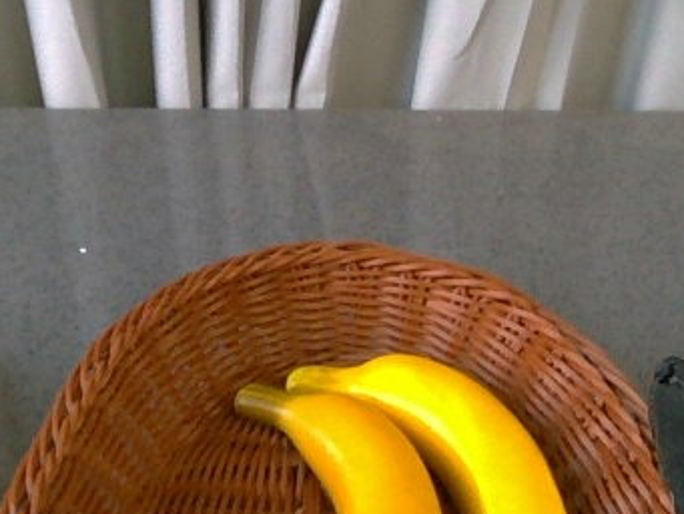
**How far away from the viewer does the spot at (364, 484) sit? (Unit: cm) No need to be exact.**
Approx. 31 cm.

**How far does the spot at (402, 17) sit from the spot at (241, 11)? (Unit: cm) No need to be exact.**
Approx. 13 cm.

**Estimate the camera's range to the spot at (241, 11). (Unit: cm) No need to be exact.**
Approx. 61 cm.

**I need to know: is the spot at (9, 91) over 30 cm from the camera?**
Yes.

